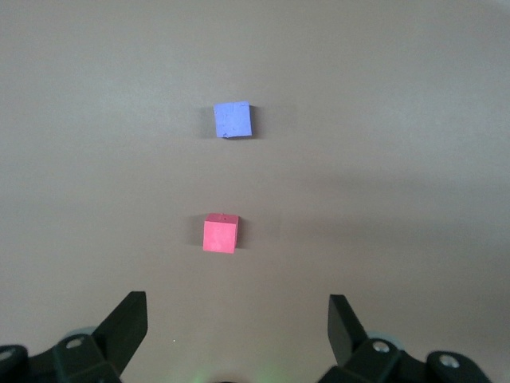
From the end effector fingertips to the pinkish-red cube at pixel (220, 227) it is 16.6 inches.
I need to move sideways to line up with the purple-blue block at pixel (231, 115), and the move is 1.4 inches left.
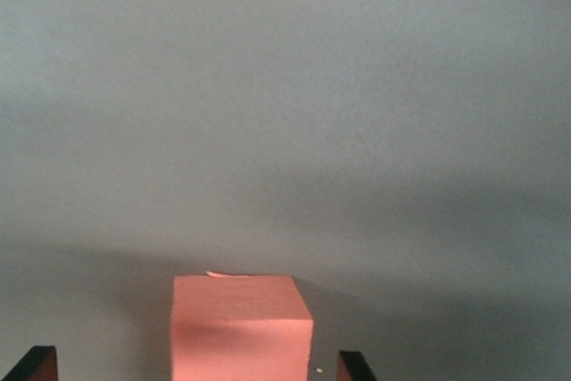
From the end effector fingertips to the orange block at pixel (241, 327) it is 1.4 inches.
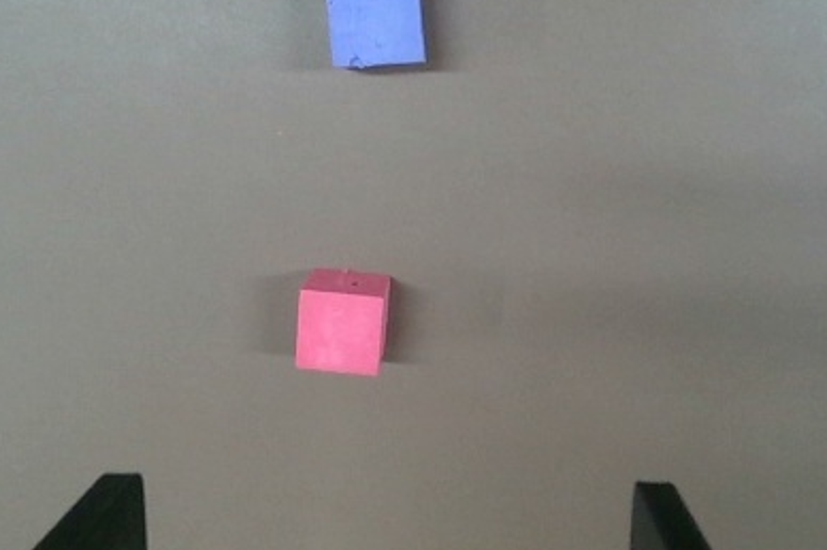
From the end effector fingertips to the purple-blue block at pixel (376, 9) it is 17.1 inches.
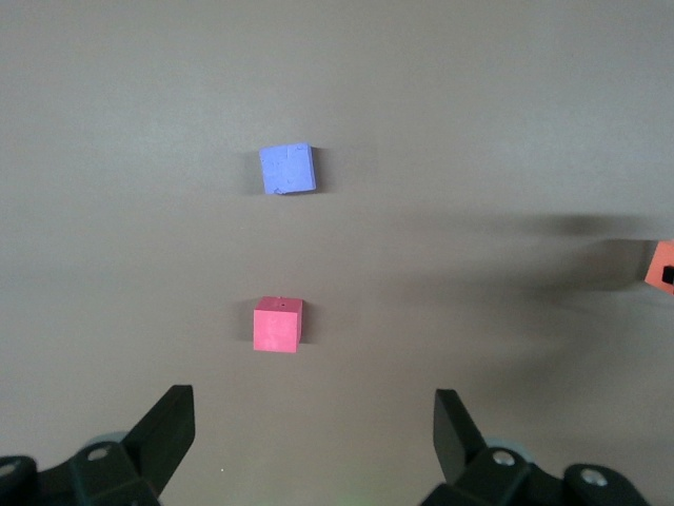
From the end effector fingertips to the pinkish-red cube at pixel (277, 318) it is 15.7 inches.
